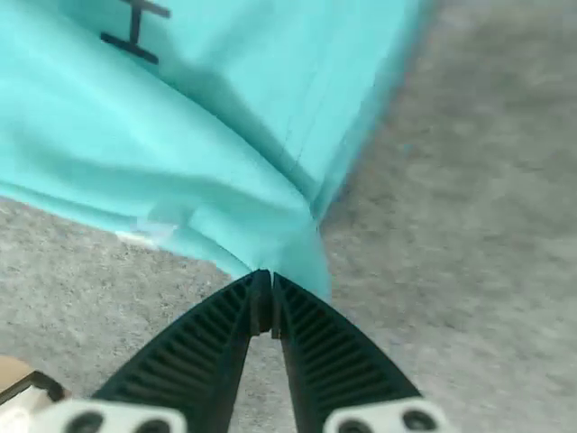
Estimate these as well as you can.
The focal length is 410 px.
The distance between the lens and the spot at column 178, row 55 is 5 in.
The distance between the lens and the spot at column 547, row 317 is 7 in.
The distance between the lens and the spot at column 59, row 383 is 9 in.
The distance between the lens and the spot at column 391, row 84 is 5 in.
